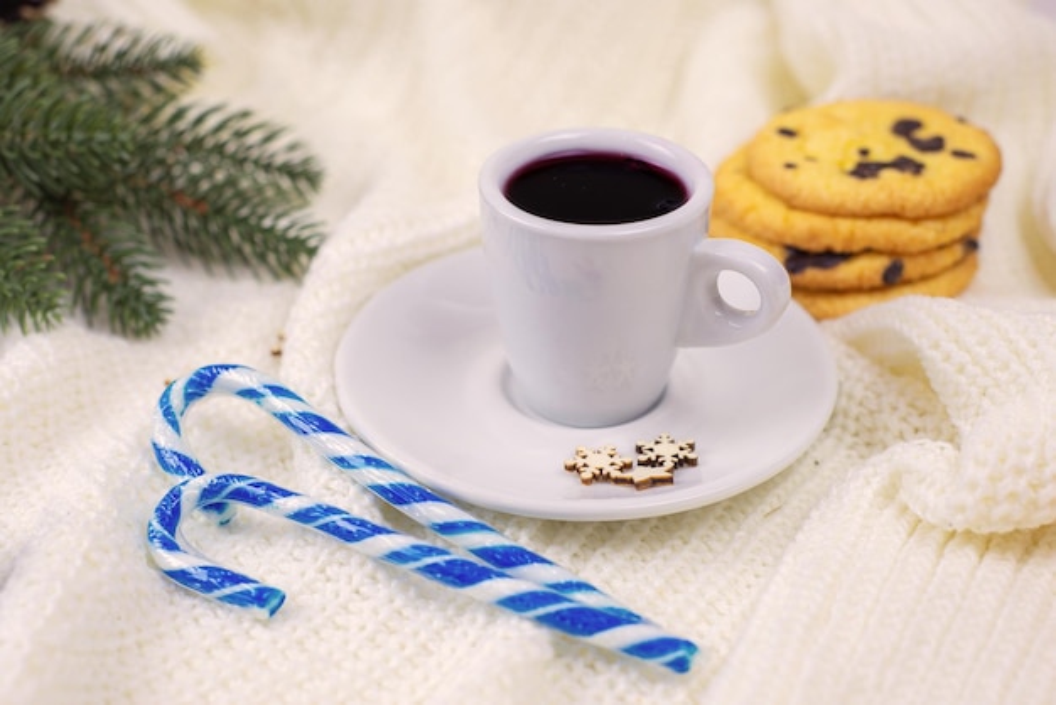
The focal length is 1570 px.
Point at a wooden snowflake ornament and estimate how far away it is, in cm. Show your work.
Position in the image: (598, 462)
Opposite edges: (565, 464), (633, 461)
Apparent size = √((633 - 565)² + (464 - 461)²) = 68 px
True size ≈ 1.5 cm
Distance = focal length × true size / apparent size = 1570 × 1.5 / 68 = 34.6 cm
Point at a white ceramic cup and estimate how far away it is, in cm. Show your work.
Position in the image: (611, 284)
Opposite edges: (490, 270), (783, 307)
Apparent size = √((783 - 490)² + (307 - 270)²) = 295 px
True size ≈ 6.8 cm
Distance = focal length × true size / apparent size = 1570 × 6.8 / 295 = 36.2 cm
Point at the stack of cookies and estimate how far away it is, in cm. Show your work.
Position in the image: (862, 201)
Opposite edges: (714, 201), (984, 201)
Apparent size = 984 - 714 = 270 px
True size ≈ 7.5 cm
Distance = focal length × true size / apparent size = 1570 × 7.5 / 270 = 43.6 cm
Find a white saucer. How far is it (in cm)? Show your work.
Position in the image: (518, 452)
Opposite edges: (339, 382), (818, 432)
Apparent size = √((818 - 339)² + (432 - 382)²) = 482 px
True size ≈ 11.7 cm
Distance = focal length × true size / apparent size = 1570 × 11.7 / 482 = 38.1 cm
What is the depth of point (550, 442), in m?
0.372
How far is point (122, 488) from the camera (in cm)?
36.1
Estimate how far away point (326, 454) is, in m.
0.360
